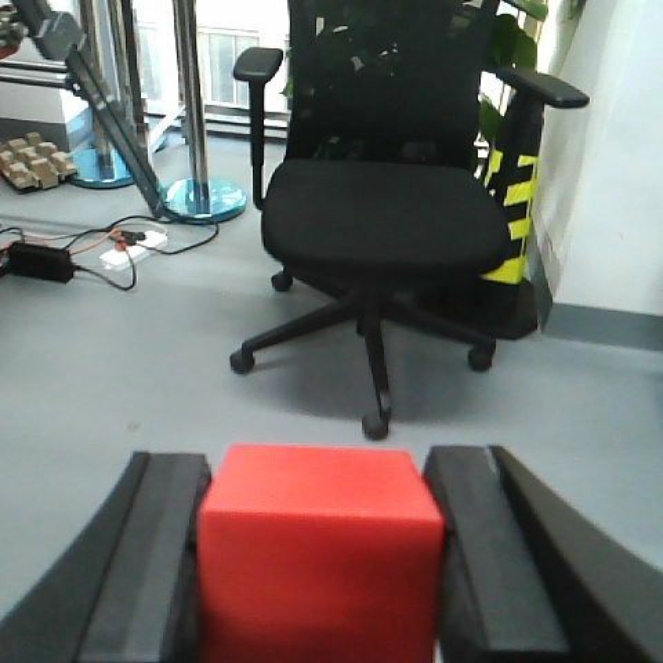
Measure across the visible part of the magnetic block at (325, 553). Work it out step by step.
Actual size ~ 3.4 cm
Edge pixels: (199, 553), (441, 553)
Size in pixels = 441 - 199 = 242 px
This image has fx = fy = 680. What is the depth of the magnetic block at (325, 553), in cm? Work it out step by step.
Distance = focal length * actual size / size in pixels = 680 * 3.4 / 242 = 9.6 cm
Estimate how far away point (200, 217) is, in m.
2.22
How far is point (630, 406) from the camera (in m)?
1.57
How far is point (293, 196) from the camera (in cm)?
144.2
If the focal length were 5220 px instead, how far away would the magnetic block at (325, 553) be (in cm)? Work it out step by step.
Distance = focal length * actual size / size in pixels = 5220 * 3.4 / 242 = 73.3 cm
